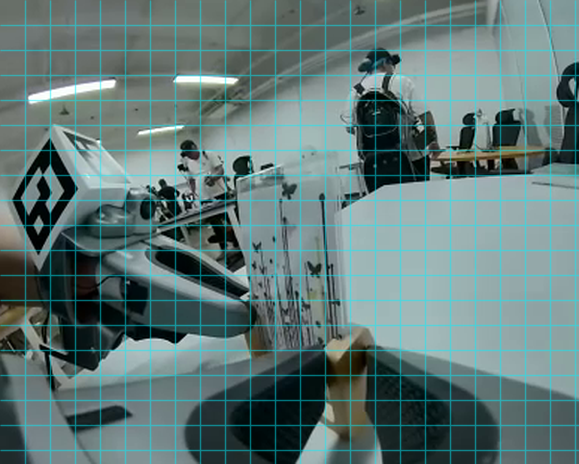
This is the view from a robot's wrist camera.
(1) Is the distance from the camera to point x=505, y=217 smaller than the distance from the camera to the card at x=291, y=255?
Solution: no
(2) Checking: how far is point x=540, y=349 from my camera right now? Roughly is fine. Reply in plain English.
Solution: 8 cm, roughly.
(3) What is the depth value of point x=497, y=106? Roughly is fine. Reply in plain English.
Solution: Estimated at 229 cm.
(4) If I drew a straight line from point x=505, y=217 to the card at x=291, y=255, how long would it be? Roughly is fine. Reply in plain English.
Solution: Close to 40 cm.
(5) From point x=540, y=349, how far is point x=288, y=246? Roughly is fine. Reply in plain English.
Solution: approx 19 cm
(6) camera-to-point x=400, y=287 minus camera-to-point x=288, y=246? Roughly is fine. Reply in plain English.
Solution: 11 cm farther.
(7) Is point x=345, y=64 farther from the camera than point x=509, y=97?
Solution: yes
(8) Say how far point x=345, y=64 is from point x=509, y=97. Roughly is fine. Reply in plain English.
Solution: Approximately 297 cm.
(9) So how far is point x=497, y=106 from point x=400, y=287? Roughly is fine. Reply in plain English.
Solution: I get 421 cm.
